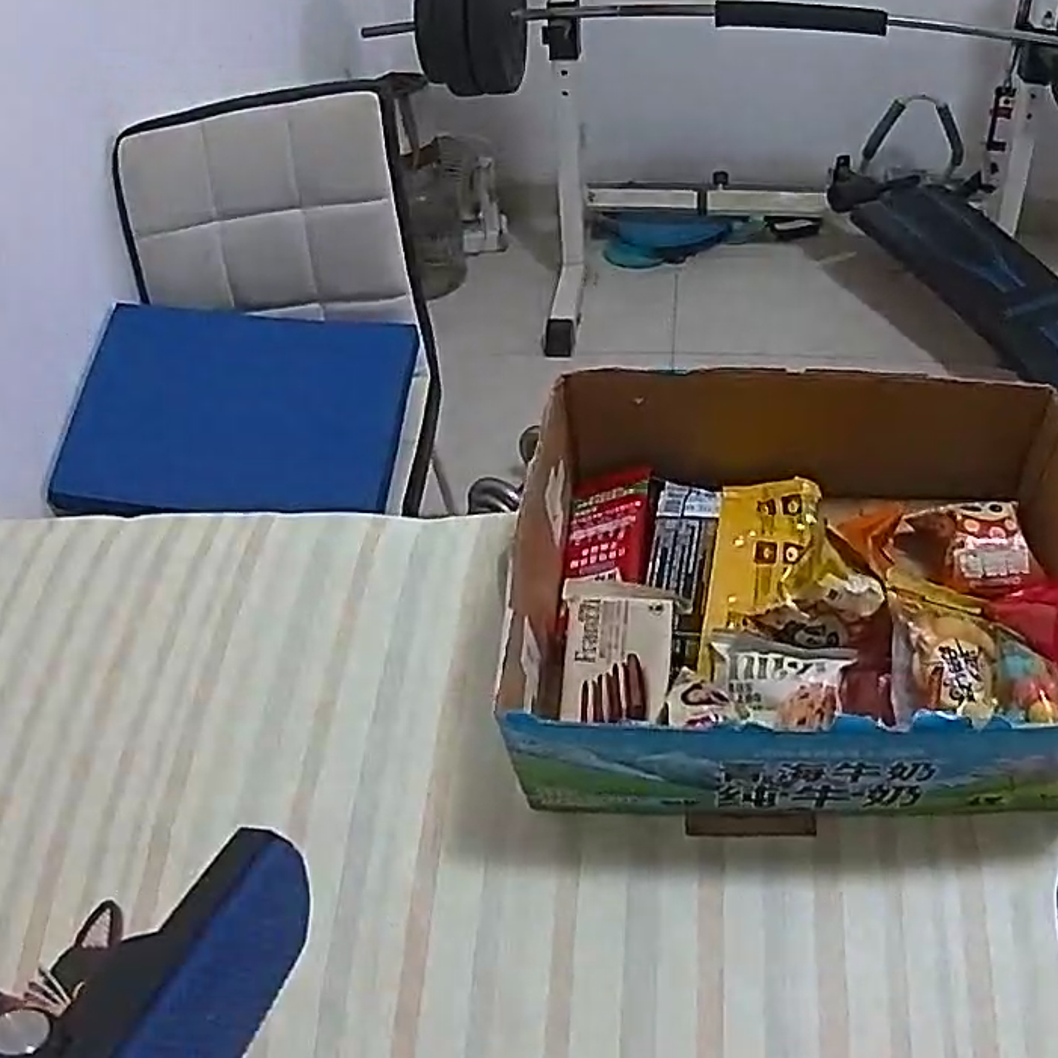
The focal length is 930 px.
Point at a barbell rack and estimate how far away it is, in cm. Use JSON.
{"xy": [794, 18], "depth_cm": 151.9}
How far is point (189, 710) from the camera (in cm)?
54.3
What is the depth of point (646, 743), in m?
0.43
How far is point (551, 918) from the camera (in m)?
0.47
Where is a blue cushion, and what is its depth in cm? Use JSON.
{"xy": [234, 415], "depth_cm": 99.2}
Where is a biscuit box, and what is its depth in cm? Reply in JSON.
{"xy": [615, 654], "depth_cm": 49.9}
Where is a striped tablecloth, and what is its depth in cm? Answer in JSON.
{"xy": [98, 719], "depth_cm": 53.7}
